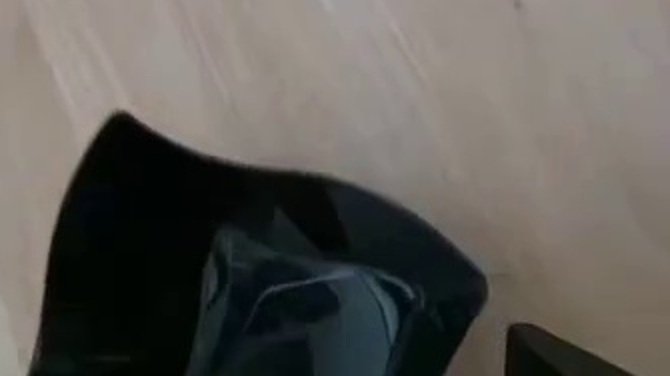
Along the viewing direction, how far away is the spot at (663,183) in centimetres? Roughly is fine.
About 12 cm.

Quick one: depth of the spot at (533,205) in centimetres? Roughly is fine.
About 13 cm.

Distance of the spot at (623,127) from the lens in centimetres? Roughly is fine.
About 12 cm.

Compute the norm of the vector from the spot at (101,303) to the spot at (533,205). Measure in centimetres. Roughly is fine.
About 9 cm.

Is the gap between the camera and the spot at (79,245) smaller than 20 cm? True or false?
True.

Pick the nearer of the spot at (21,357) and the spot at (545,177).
The spot at (545,177).

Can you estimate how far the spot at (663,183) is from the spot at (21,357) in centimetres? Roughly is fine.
About 17 cm.

